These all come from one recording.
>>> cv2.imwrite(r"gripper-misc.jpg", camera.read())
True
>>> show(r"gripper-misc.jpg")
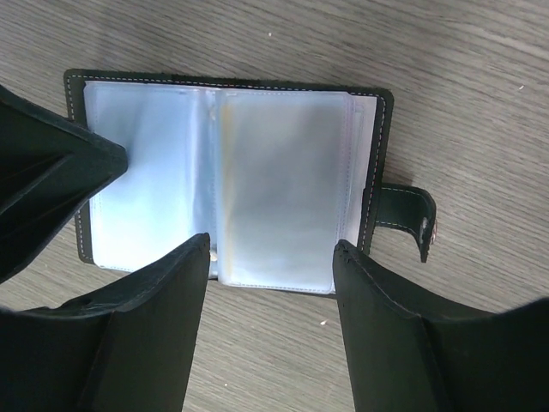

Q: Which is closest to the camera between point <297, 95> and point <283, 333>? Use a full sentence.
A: Comparing point <297, 95> with point <283, 333>, the nearer to the camera is point <297, 95>.
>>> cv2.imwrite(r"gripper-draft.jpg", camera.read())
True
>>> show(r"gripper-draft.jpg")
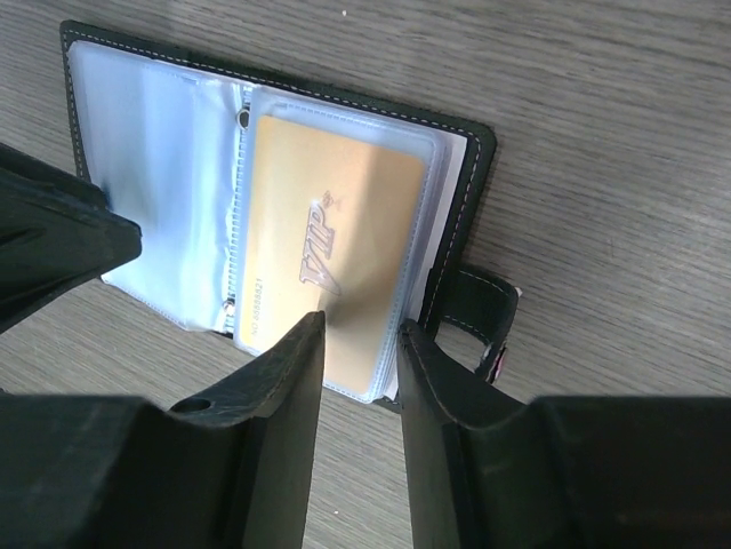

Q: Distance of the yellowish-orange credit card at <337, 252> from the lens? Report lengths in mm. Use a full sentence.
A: The camera sees the yellowish-orange credit card at <337, 252> at a depth of 143 mm.
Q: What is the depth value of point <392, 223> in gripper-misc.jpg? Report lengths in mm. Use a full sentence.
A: The distance between the lens and point <392, 223> in gripper-misc.jpg is 157 mm.
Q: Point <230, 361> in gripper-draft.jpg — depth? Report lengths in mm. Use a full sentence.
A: The camera depth at point <230, 361> in gripper-draft.jpg is 193 mm.
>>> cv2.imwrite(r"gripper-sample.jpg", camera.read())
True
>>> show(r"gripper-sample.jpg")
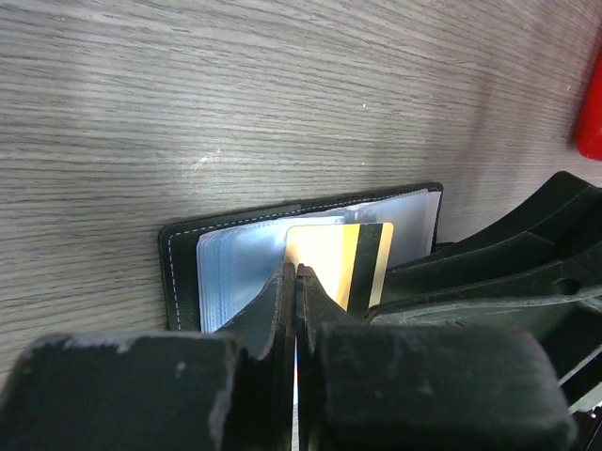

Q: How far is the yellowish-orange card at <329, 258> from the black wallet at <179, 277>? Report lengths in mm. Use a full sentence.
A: A string stretched from the yellowish-orange card at <329, 258> to the black wallet at <179, 277> would measure 67 mm.
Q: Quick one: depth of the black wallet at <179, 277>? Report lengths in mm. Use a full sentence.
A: The distance from the camera to the black wallet at <179, 277> is 128 mm.
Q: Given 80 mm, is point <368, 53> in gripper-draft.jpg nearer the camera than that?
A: no
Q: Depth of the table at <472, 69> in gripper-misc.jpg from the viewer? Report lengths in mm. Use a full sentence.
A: The estimated depth of the table at <472, 69> in gripper-misc.jpg from the camera is 136 mm.
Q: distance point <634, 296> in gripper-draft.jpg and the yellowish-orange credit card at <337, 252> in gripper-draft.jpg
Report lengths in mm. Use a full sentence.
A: From point <634, 296> in gripper-draft.jpg to the yellowish-orange credit card at <337, 252> in gripper-draft.jpg it is 87 mm.
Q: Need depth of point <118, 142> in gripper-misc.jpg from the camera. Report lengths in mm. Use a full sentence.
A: The camera depth at point <118, 142> in gripper-misc.jpg is 165 mm.
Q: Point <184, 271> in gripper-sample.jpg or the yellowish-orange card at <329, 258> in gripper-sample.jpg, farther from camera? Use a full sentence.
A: Of point <184, 271> in gripper-sample.jpg and the yellowish-orange card at <329, 258> in gripper-sample.jpg, the more distant from the viewpoint is the yellowish-orange card at <329, 258> in gripper-sample.jpg.
